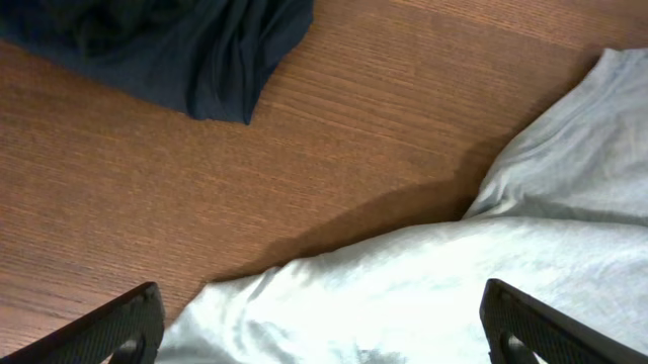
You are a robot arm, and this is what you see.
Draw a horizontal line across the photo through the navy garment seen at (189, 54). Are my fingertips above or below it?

Below.

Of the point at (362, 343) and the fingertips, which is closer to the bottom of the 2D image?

The point at (362, 343).

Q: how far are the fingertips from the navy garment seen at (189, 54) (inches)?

6.6 in.

